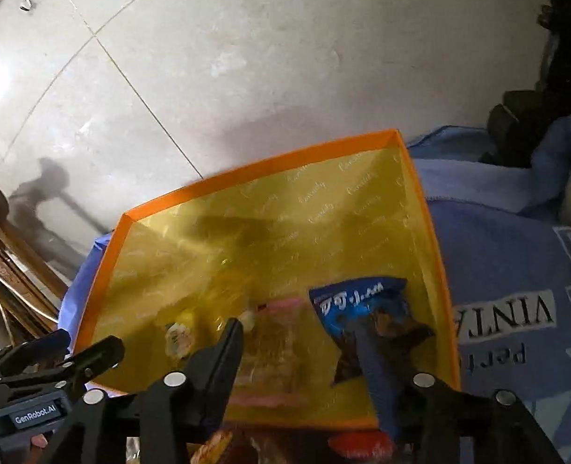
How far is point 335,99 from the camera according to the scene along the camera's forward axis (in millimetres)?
305

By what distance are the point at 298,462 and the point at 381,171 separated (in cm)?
25.1

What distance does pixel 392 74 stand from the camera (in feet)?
0.88

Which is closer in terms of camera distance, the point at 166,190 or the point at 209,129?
the point at 209,129

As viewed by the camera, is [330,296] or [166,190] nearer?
[330,296]

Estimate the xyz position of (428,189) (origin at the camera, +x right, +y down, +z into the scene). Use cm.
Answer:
(16.1, -5.1, 29.4)

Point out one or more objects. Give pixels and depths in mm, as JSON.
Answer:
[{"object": "blue printed cloth", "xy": [532, 308], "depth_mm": 176}]

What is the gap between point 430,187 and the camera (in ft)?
0.96

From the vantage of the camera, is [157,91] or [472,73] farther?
[157,91]

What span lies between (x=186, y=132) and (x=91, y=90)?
156 millimetres

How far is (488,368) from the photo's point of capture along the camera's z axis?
0.568ft

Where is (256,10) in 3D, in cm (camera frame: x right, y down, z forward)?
(-3.3, -22.5, 22.5)

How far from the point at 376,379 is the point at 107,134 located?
1.440 feet

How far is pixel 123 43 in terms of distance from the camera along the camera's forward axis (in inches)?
9.55

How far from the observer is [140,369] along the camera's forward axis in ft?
0.95

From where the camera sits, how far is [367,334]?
0.322 ft

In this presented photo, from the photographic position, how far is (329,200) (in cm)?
29.8

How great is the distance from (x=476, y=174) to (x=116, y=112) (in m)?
0.45
